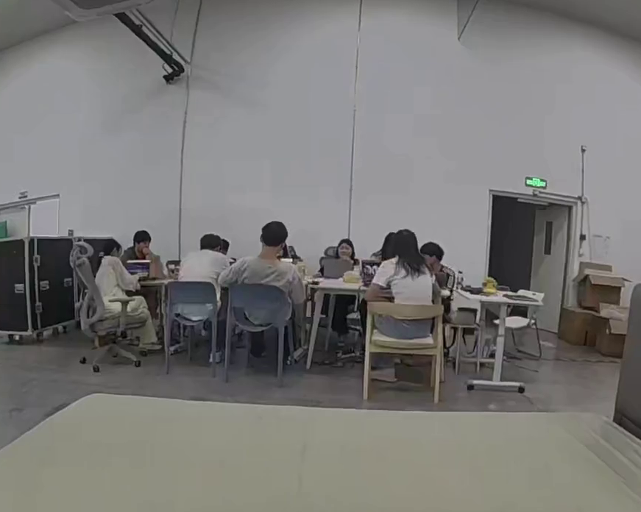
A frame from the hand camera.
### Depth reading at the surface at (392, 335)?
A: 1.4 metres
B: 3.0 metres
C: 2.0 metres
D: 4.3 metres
B

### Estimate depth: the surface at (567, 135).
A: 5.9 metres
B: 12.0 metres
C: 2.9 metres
A

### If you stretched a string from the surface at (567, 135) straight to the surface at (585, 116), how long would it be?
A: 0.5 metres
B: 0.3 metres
A

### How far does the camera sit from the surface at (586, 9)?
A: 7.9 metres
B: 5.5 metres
B

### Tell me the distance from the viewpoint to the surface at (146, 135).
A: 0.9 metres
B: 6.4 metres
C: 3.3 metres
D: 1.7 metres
B

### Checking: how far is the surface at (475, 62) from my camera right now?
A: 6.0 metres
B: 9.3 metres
A

